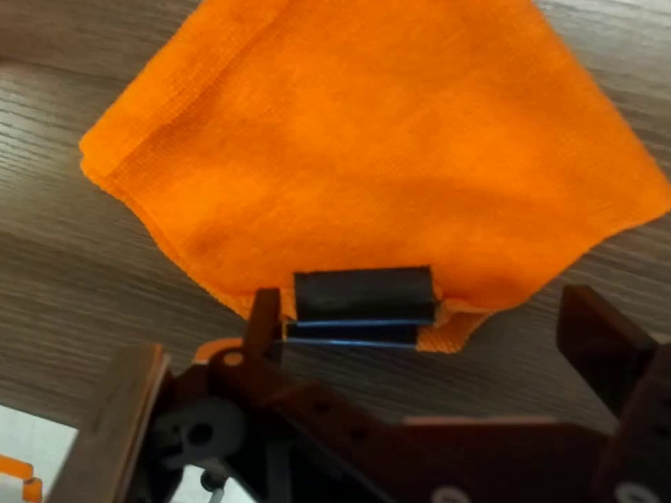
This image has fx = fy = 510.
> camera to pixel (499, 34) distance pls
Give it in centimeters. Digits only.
17.5
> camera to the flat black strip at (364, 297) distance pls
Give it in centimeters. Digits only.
17.8
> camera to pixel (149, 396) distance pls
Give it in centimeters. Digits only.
10.1
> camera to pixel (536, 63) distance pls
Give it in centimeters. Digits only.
17.6
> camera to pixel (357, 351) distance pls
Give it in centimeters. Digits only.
22.1
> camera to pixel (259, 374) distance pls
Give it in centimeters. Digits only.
10.9
